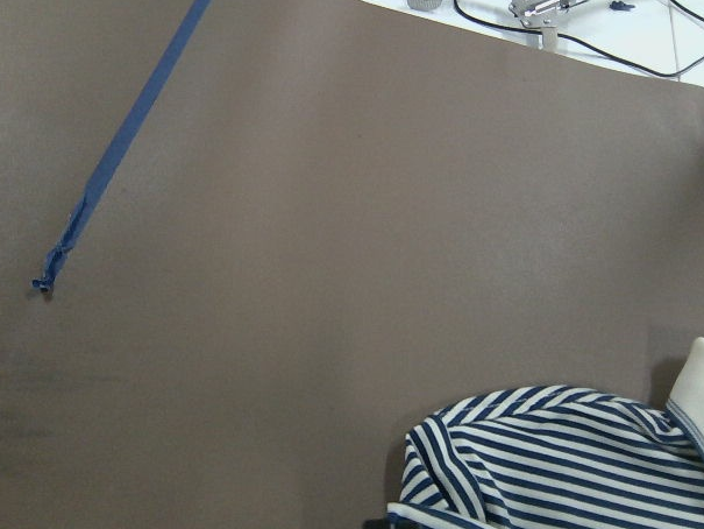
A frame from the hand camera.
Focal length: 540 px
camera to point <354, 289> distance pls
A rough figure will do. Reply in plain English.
That's 267 mm.
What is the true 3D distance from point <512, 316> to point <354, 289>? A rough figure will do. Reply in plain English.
Close to 81 mm.
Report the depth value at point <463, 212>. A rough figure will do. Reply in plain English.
Roughly 297 mm from the viewpoint.
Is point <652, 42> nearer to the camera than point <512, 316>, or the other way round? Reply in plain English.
The closer one is point <512, 316>.
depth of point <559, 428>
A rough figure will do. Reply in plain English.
It's roughly 245 mm from the lens.
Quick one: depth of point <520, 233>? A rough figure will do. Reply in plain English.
296 mm from the camera.
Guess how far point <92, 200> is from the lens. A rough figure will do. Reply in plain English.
The depth is 270 mm.
